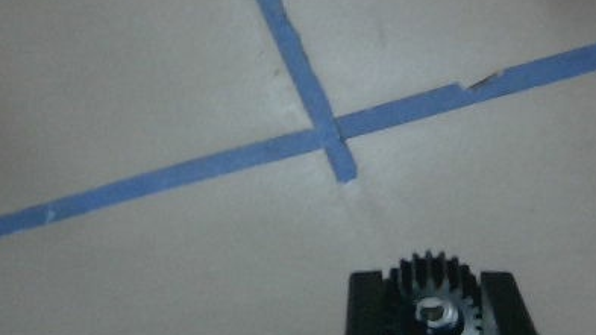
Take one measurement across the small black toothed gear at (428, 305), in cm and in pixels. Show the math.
Actual span ≈ 1.9 cm
Edge pixels: (387, 305), (479, 305)
Span in the image = 479 − 387 = 92 px
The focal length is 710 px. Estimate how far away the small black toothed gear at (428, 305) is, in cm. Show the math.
Distance from the camera = focal length × actual span ÷ span in the image = 710 × 1.9 ÷ 92 = 14.7 cm
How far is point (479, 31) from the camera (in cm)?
24.7
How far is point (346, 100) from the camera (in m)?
0.266
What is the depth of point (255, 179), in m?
0.287
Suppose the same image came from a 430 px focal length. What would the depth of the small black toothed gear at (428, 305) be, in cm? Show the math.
Distance from the camera = focal length × actual span ÷ span in the image = 430 × 1.9 ÷ 92 = 8.9 cm
